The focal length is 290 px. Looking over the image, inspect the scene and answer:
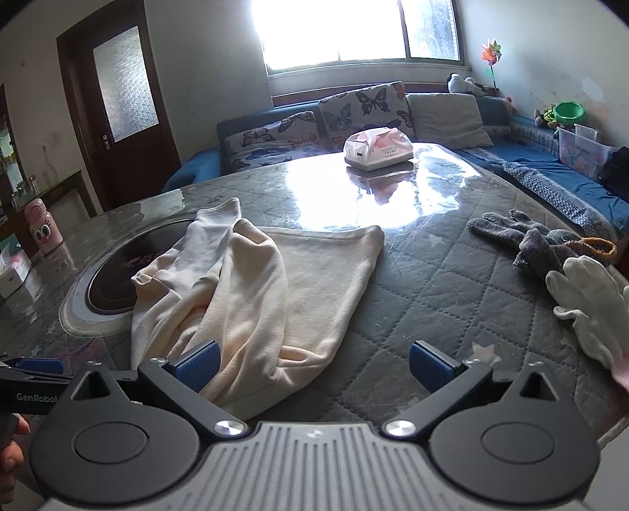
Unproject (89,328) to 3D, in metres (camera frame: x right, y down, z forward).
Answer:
(-0.272, 0.068, 0.270)

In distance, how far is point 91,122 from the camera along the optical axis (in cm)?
171.3

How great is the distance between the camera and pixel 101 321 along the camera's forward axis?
0.921 feet

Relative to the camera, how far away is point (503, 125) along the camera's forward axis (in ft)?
5.76

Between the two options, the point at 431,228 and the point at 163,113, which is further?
the point at 163,113

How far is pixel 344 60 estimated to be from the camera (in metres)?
2.20

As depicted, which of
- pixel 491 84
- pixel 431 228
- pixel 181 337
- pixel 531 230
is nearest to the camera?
pixel 181 337

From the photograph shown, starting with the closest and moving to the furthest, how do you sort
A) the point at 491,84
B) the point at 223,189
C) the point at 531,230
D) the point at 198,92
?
the point at 531,230
the point at 223,189
the point at 198,92
the point at 491,84

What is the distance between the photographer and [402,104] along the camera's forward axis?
1679 mm

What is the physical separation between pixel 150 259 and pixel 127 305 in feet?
0.35

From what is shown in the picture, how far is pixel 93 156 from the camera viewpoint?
1.79 m

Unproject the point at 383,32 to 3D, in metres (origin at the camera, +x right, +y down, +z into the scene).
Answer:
(0.666, -2.312, 2.050)

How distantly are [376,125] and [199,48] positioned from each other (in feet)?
4.50

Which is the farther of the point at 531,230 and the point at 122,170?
the point at 122,170

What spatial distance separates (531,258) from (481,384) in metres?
0.22

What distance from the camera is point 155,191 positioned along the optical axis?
2133mm

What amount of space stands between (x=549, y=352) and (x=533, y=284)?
80 mm

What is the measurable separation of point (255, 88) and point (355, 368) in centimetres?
209.8

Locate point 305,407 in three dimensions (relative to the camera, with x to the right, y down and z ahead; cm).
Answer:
(-0.6, 8.8, 17.5)

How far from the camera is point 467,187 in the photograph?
1.320 ft

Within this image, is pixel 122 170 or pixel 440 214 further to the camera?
pixel 122 170

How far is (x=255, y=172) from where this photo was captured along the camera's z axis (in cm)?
62.6

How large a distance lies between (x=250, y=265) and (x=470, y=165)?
0.47 meters
